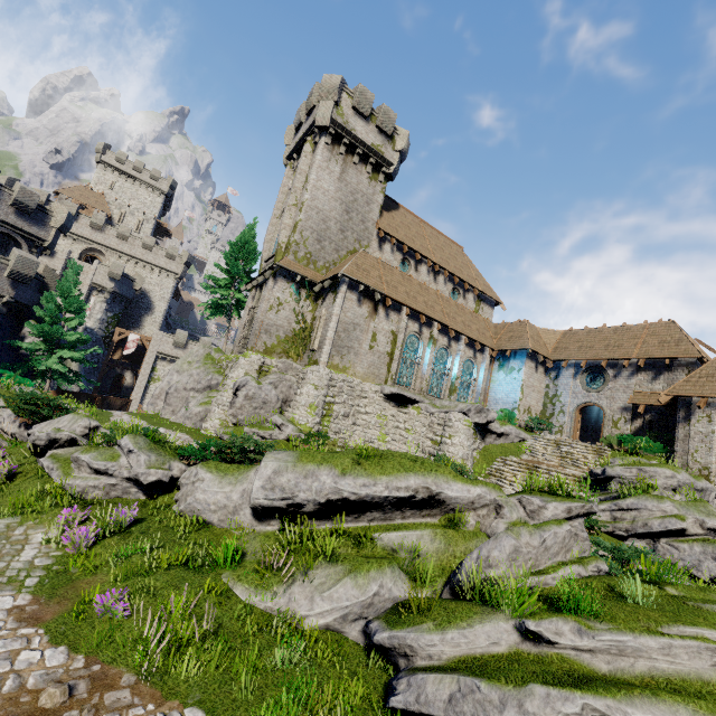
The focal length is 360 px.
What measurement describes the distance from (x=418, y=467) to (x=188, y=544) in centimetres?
651

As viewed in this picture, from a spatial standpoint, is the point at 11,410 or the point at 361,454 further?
the point at 11,410

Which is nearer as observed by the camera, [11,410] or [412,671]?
[412,671]

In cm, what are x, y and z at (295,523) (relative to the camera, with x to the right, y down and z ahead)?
(-177, 469, 1018)

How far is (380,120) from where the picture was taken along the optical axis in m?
26.4

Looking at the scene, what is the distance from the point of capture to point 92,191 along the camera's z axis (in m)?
56.2

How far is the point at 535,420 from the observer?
83.8 feet

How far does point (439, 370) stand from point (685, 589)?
19407 mm

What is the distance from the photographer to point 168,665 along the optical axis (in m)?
5.83

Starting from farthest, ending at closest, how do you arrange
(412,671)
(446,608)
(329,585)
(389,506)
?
(389,506) > (329,585) > (446,608) > (412,671)

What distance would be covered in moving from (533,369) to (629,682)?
81.3ft

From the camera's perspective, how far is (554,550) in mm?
7789

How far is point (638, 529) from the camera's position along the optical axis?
12992 mm

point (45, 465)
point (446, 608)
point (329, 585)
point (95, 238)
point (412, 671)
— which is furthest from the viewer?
point (95, 238)

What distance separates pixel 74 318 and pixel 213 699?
2760 cm

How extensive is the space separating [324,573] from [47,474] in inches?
397

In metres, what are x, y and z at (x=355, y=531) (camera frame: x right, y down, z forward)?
(-0.08, 4.73, 9.74)

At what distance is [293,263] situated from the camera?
23312mm

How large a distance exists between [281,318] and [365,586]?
1759 centimetres

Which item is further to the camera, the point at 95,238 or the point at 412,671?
the point at 95,238

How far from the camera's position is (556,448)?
21828 millimetres

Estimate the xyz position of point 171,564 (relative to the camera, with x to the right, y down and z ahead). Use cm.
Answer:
(-419, 464, 805)

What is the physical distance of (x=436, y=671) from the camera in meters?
5.61
